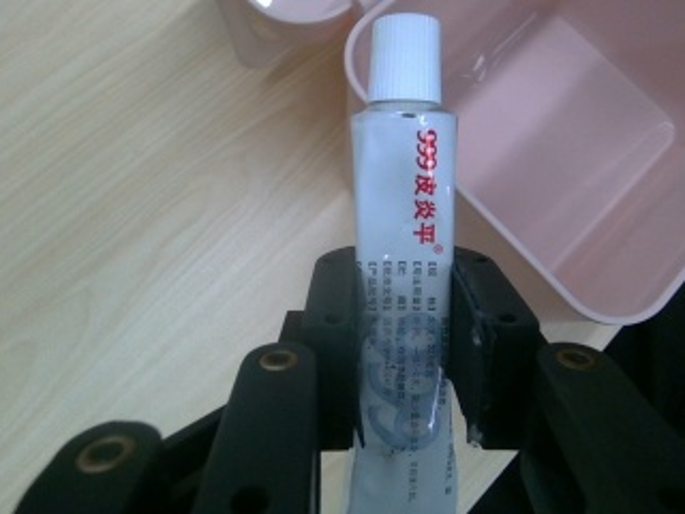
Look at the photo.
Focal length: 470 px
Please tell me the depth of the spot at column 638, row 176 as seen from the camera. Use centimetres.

Roughly 31.5cm from the viewpoint.

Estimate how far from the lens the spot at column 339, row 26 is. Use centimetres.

I'd estimate 19.2cm.

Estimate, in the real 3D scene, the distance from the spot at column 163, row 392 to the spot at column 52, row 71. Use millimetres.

About 217mm, straight-line.

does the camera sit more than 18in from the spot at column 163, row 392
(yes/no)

No.

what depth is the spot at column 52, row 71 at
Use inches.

The spot at column 52, row 71 sits about 11.9in away.

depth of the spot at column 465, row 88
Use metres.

The depth is 0.317m.

